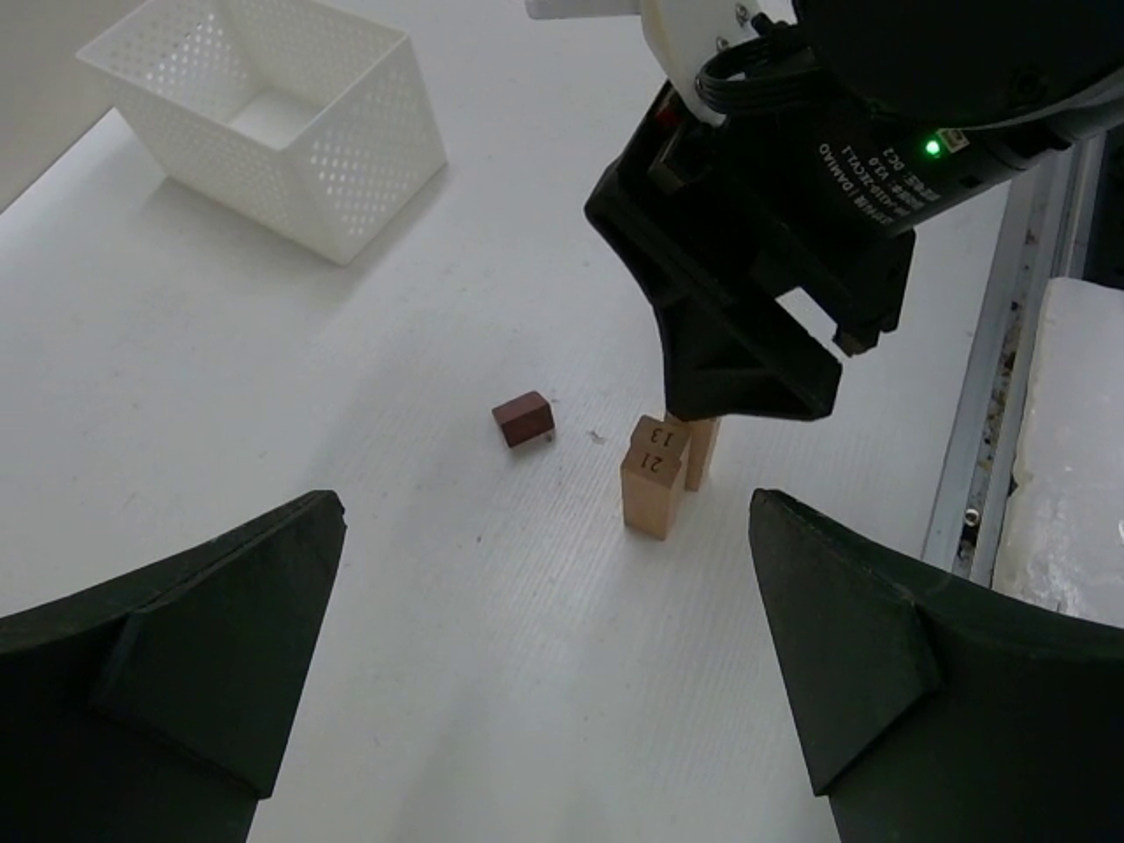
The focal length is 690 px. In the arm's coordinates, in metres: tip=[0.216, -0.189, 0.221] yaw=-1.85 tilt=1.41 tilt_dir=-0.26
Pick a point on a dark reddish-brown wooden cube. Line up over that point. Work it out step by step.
Dark reddish-brown wooden cube: pixel (524, 417)
Going straight down, the gripper lands at: (604, 679)
Offset right in the picture ≈ -0.038 m
Offset up in the picture ≈ 0.137 m
Picture right, in the arm's axes = (cos(yaw), sin(yaw)) = (cos(-1.85), sin(-1.85)) = (-0.276, -0.961)
Picture up, in the arm's axes = (-sin(yaw), cos(yaw)) = (0.961, -0.276)
Move = offset right · picture right + offset up · picture up = -0.038 · (-0.276, -0.961) + 0.137 · (0.961, -0.276) = (0.142, -0.001) m
Goal = tip + move = (0.216, -0.189) + (0.142, -0.001) = (0.358, -0.190) m
Distance to move = √(0.142² + (-0.001)²) = 0.142 m
Lined up to begin with (within 0.02 m)? 0.142 ≥ 0.02, so no
